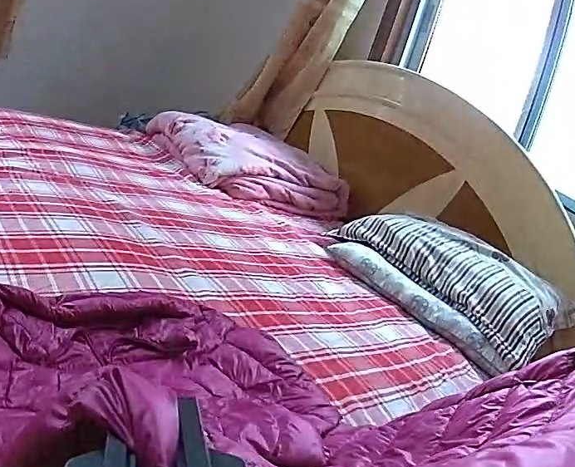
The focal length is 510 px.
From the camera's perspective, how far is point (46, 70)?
211.4cm

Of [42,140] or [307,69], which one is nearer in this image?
[42,140]

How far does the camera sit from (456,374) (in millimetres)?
876

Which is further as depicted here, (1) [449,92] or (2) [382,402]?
(1) [449,92]

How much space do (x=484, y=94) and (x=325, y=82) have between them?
557 millimetres

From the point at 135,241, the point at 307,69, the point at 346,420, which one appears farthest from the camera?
the point at 307,69

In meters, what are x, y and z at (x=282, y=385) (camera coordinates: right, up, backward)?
(-0.001, -0.163, -0.545)

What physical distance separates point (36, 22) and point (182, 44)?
749mm

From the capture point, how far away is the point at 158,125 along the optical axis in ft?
5.349

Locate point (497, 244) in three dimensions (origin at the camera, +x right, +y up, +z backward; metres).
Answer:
(0.538, -0.017, -1.229)

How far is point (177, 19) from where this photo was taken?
2.398 m

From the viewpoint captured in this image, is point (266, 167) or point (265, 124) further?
point (265, 124)

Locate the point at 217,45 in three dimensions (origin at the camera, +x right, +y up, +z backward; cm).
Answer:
(-30.3, 92.5, -240.0)

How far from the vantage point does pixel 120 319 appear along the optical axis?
1.711 feet

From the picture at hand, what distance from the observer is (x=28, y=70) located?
206.6 cm

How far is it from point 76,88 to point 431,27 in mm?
1613

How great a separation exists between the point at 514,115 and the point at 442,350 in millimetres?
854

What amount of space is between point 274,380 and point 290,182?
98.6cm

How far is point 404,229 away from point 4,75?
186.4cm

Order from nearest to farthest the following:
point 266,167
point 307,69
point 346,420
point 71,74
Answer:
point 346,420
point 266,167
point 307,69
point 71,74

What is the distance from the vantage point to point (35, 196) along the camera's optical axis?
81.5cm

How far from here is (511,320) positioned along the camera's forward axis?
963 mm

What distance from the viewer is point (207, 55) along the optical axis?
2.433 m
